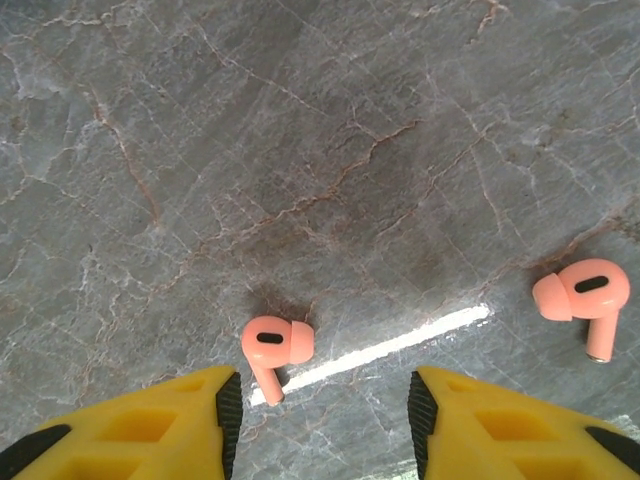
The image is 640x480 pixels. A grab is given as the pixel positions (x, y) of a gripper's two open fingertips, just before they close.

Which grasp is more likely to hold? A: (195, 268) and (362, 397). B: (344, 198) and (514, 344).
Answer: A

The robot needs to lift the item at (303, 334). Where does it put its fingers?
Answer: [[279, 279], [282, 384]]

